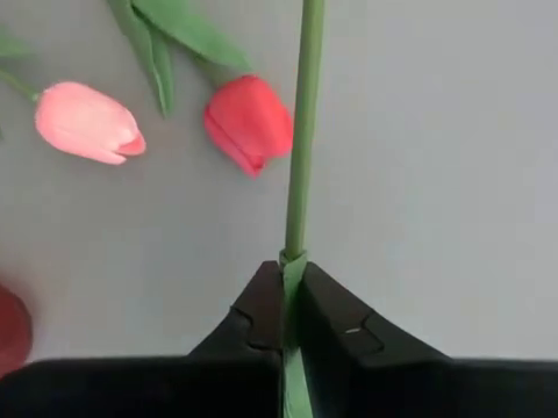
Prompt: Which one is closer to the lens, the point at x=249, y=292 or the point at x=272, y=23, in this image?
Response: the point at x=249, y=292

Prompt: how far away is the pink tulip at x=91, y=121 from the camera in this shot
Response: 6.5 in

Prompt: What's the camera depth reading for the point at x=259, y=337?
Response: 2.5 in

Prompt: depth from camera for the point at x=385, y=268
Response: 9.5 in

